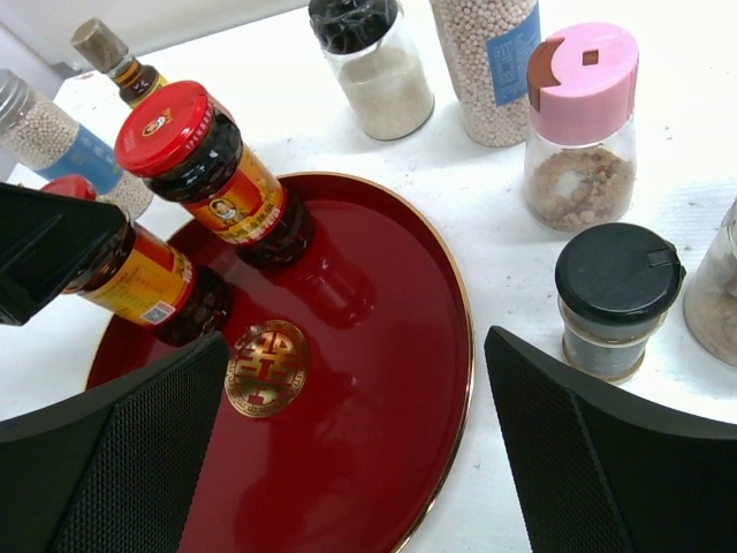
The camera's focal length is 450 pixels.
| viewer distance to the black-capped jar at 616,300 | 16 cm |
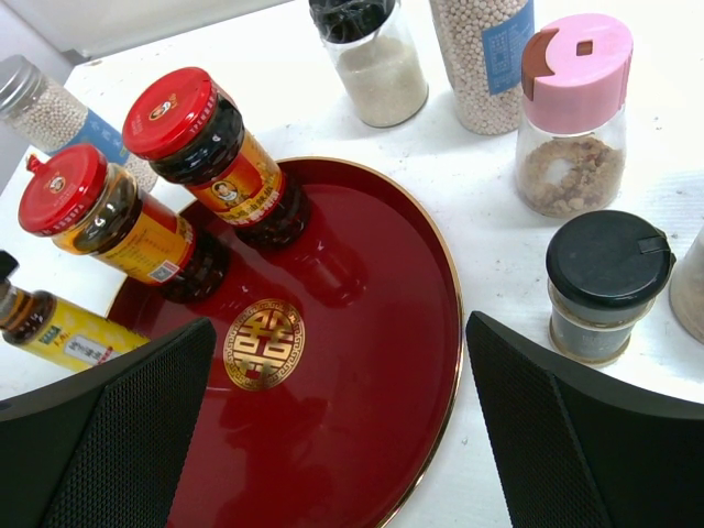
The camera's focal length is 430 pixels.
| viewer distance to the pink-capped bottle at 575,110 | 20 cm |
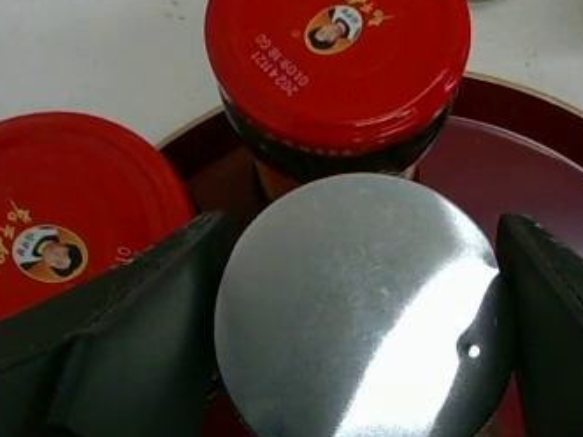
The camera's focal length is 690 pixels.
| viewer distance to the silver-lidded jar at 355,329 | 12 cm |
